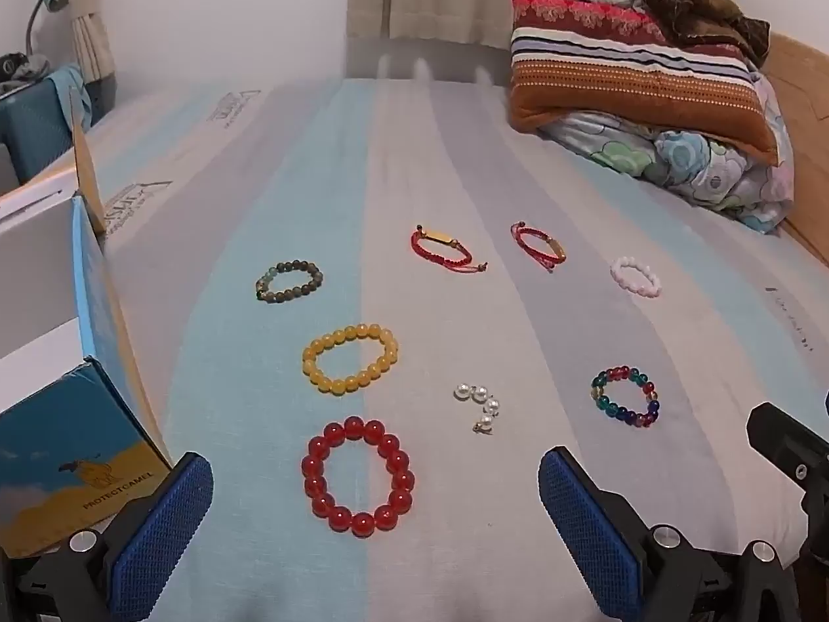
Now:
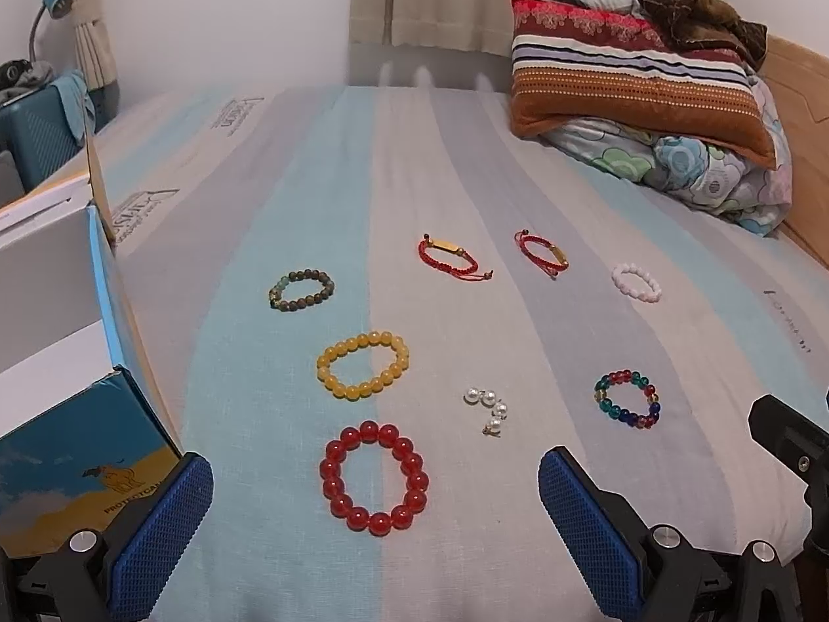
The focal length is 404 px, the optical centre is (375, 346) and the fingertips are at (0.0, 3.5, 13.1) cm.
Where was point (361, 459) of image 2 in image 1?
[345, 457]
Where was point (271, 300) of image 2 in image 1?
[258, 292]
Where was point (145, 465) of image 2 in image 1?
[122, 460]
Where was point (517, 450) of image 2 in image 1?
[510, 448]
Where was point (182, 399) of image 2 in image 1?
[166, 395]
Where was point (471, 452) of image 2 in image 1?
[461, 450]
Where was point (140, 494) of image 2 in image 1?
[130, 492]
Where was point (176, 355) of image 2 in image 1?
[164, 351]
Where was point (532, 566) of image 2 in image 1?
[527, 569]
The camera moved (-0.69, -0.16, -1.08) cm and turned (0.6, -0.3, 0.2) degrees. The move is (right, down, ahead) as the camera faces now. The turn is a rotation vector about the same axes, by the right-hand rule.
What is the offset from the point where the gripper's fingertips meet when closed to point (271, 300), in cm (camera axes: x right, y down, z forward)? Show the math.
In image 1: (258, 292)
Lens distortion: too large to triangulate
Depth by eye ≈ 35.8 cm
Right of the camera ≈ -9.4 cm
Down from the camera ≈ -4.2 cm
Offset = (right, down, depth) - fingertips = (-9.4, -4.2, 35.8) - (0.0, 3.5, 13.1) = (-9.4, -7.7, 22.7) cm
Would the fingertips close on that exact spot? no
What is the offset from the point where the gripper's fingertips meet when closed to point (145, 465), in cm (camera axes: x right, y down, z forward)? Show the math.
In image 1: (122, 460)
Lens distortion: too large to triangulate
Depth by eye ≈ 19.6 cm
Right of the camera ≈ -13.1 cm
Down from the camera ≈ 6.8 cm
Offset = (right, down, depth) - fingertips = (-13.1, 6.8, 19.6) - (0.0, 3.5, 13.1) = (-13.1, 3.3, 6.5) cm
Would the fingertips close on that exact spot? no
